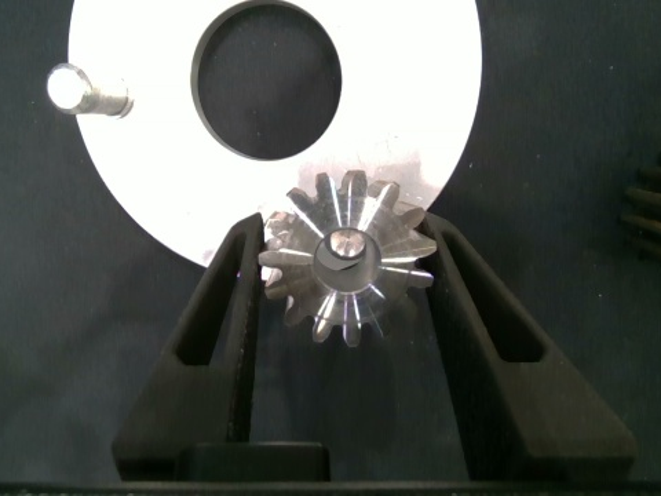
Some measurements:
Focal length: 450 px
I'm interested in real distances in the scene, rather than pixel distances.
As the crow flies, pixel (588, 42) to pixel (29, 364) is 248 mm.
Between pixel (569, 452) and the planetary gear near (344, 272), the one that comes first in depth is pixel (569, 452).
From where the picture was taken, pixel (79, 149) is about 162 mm away.
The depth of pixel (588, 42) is 145 mm.
